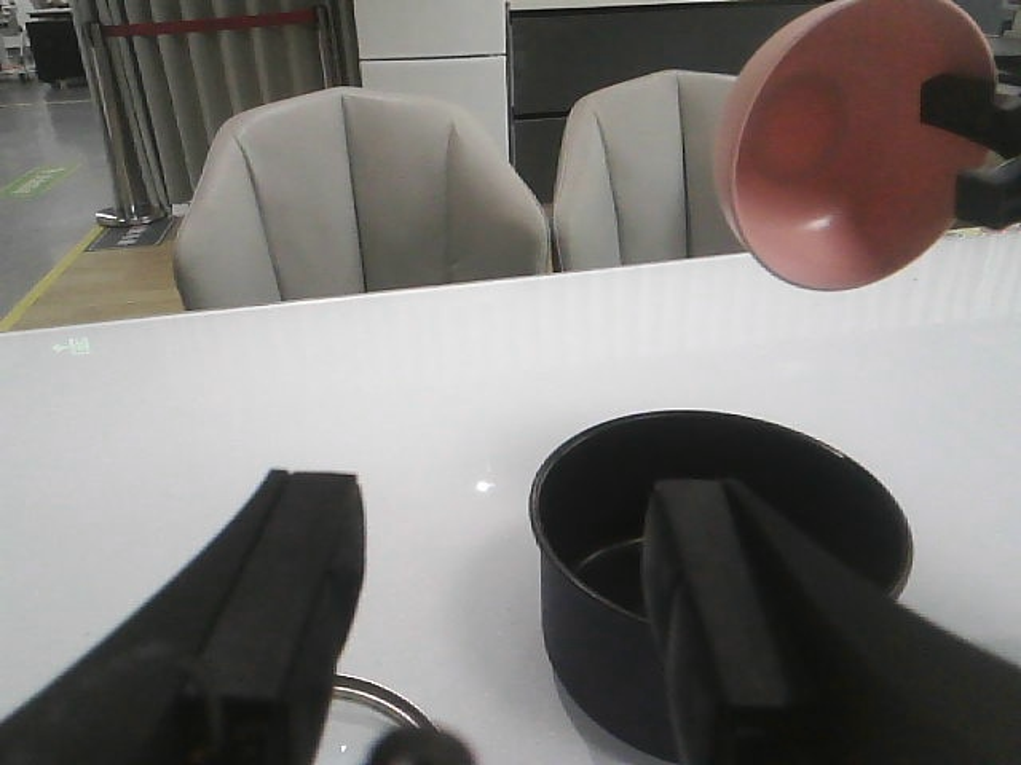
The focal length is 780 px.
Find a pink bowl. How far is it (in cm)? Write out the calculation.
Position in the image: (836, 142)
Endpoints: (718, 144), (975, 144)
Span in the image = 975 − 718 = 257 px
Actual span ≈ 12.2 cm
Depth = focal length × actual span / span in the image = 780 × 12.2 / 257 = 37.0 cm
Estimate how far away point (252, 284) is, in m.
0.994
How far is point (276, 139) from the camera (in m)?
1.014
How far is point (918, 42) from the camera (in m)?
0.362
